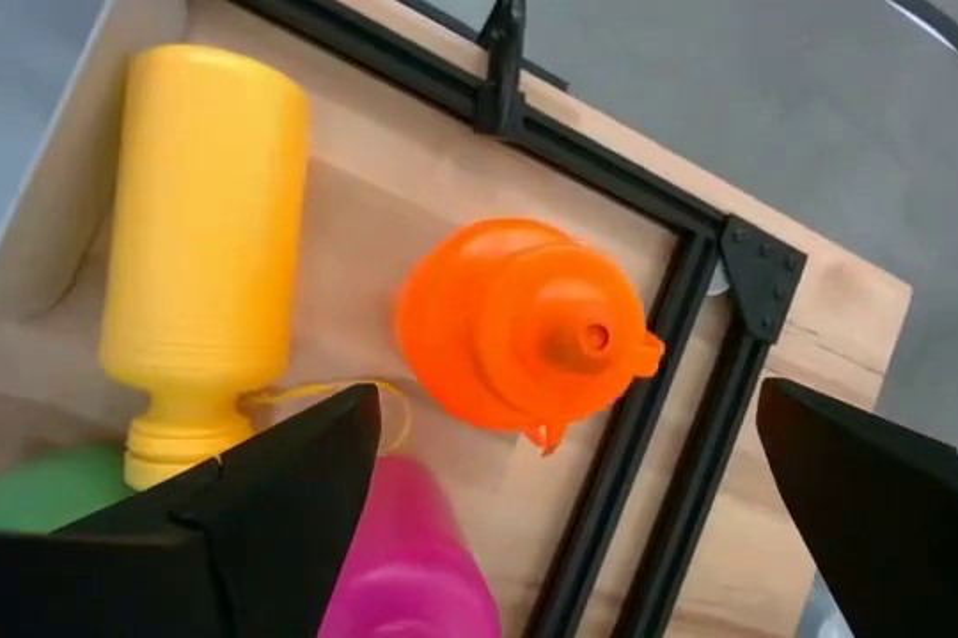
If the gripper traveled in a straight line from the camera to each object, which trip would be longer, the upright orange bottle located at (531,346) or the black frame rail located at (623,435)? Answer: The black frame rail
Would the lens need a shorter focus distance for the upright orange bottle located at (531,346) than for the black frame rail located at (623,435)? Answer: Yes
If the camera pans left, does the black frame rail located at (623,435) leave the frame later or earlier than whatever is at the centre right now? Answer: Earlier
